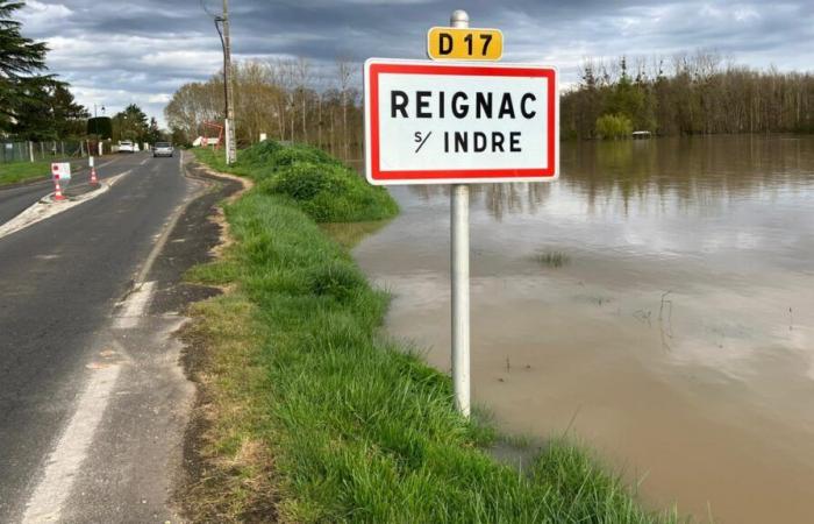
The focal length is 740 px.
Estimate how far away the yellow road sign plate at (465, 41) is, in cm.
357.2
